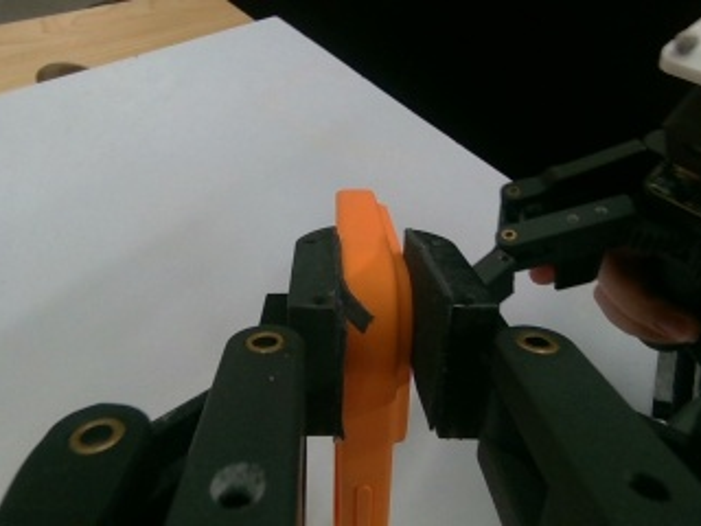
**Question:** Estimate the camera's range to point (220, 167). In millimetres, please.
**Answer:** 349 millimetres.

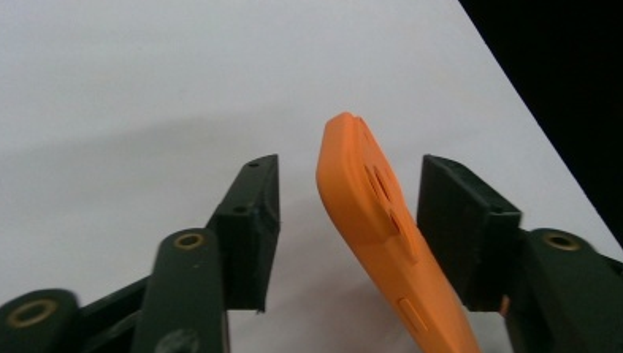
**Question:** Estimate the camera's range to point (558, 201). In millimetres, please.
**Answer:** 371 millimetres.

